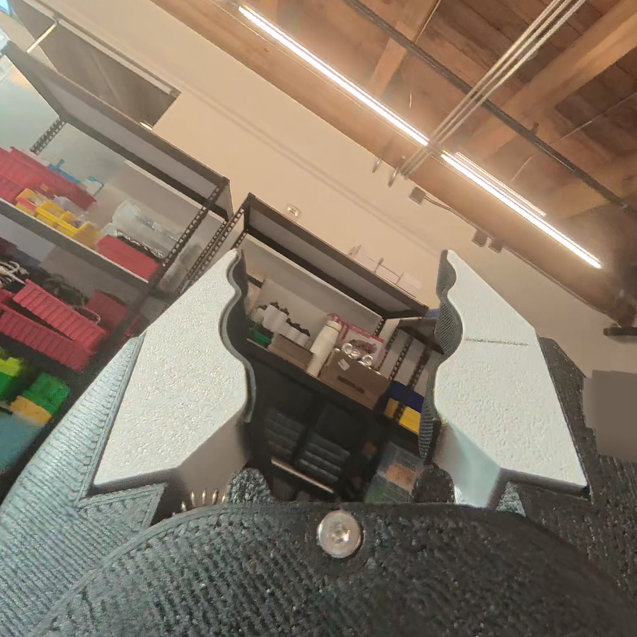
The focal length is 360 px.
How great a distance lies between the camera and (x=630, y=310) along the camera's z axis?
317.2 cm

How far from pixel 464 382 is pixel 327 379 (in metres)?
1.943

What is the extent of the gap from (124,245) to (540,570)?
2.065m

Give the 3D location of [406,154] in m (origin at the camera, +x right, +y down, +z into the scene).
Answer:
(0.723, -1.356, 2.828)

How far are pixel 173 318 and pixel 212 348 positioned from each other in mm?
18

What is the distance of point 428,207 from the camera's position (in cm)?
289.3

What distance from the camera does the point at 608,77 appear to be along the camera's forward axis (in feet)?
6.217

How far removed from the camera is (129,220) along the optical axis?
204.8cm

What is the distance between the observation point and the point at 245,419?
74 mm

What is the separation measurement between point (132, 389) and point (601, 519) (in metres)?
0.087

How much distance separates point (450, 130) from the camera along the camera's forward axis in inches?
83.84

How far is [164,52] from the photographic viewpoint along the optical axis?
8.356ft

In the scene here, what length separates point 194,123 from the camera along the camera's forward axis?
256.7cm

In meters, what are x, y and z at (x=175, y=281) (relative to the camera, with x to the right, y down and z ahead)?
(-0.888, -0.238, 2.317)

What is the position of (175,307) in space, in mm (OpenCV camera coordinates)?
(-39, -4, 103)

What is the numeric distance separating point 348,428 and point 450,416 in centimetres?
204.3

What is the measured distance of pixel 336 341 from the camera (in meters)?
2.151

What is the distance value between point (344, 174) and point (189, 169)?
1283mm
